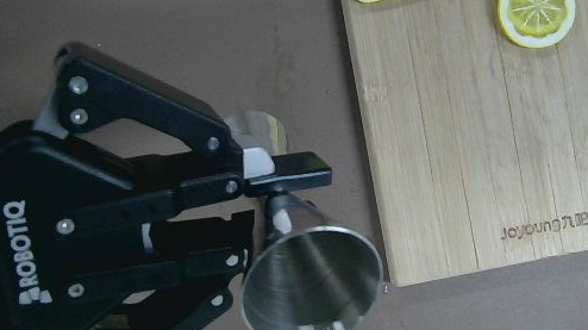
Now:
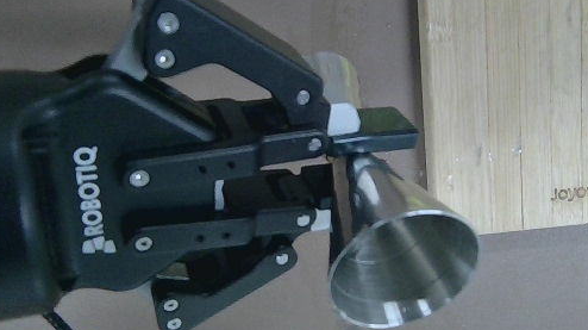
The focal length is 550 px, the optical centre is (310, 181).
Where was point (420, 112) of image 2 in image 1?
[367, 168]
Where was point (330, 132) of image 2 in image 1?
[246, 175]
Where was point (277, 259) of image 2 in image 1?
[213, 301]
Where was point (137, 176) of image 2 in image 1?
[63, 225]
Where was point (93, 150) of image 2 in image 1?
[21, 204]
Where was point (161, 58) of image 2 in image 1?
[75, 117]
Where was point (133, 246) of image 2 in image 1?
[66, 293]
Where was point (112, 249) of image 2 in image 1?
[48, 299]
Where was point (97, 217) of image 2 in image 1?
[30, 268]
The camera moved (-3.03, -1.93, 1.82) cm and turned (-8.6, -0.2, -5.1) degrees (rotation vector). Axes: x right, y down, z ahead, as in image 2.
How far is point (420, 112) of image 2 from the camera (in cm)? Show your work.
In image 1: (367, 168)
Lens distortion: small
Without the rotation = (367, 168) rotated by (8.6, 0.2, 5.1) degrees = (374, 90)
Shift in x = 374 - 420 = -46 px
Pixels from centre = 374 - 310 = 64 px
Depth = (focal length * move right - pixels from centre * move ahead) / shift = (550 * (-3.03) - 64 * 1.82) / (-46) = (-1666.5 - 116.48) / (-46) = -1782.98 / (-46) = 38.8 cm
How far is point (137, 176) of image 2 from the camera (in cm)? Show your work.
In image 1: (63, 225)
Lens distortion: small
Without the rotation = (63, 225) rotated by (8.6, 0.2, 5.1) degrees = (65, 120)
Shift in x = 65 - 137 = -72 px
Pixels from centre = 65 - 310 = -245 px
Depth = (focal length * move right - pixels from centre * move ahead) / shift = (550 * (-3.03) - (-245) * 1.82) / (-72) = (-1666.5 - (-445.9)) / (-72) = -1220.6 / (-72) = 17.0 cm
